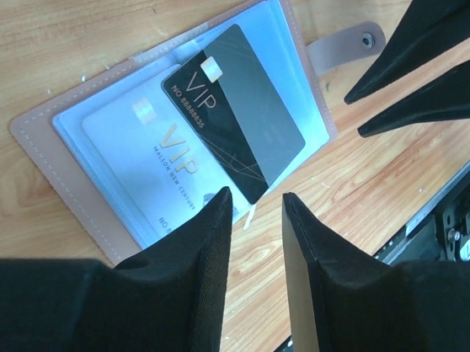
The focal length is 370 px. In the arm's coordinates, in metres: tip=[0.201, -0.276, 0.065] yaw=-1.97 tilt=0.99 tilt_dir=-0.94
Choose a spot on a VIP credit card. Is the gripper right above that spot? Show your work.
VIP credit card: pixel (172, 175)
Spot straight below the gripper: (201, 182)
Gap right in the image ≈ -0.016 m
Gap up in the image ≈ 0.005 m
Image right, in the arm's axes = (cos(yaw), sin(yaw)) = (cos(-1.97), sin(-1.97)) = (-0.389, -0.921)
Image up, in the arm's axes = (-sin(yaw), cos(yaw)) = (0.921, -0.389)
Move = gap right · image right + gap up · image up = -0.016 · (-0.389, -0.921) + 0.005 · (0.921, -0.389) = (0.011, 0.013) m
Goal = tip + move = (0.201, -0.276) + (0.011, 0.013) = (0.212, -0.263) m
Length of the move = √(0.011² + 0.013²) = 0.017 m
Lined up (within 0.02 m)? 0.017 < 0.02, so yes
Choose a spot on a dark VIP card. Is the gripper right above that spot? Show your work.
Dark VIP card: pixel (219, 88)
Spot straight below the gripper: (201, 182)
Gap right in the image ≈ 0.009 m
Gap up in the image ≈ 0.048 m
Image right, in the arm's axes = (cos(yaw), sin(yaw)) = (cos(-1.97), sin(-1.97)) = (-0.389, -0.921)
Image up, in the arm's axes = (-sin(yaw), cos(yaw)) = (0.921, -0.389)
Move = gap right · image right + gap up · image up = 0.009 · (-0.389, -0.921) + 0.048 · (0.921, -0.389) = (0.041, -0.027) m
Goal = tip + move = (0.201, -0.276) + (0.041, -0.027) = (0.242, -0.303) m
Length of the move = √(0.041² + (-0.027)²) = 0.049 m
Lined up (within 0.02 m)? 0.049 ≥ 0.02, so no
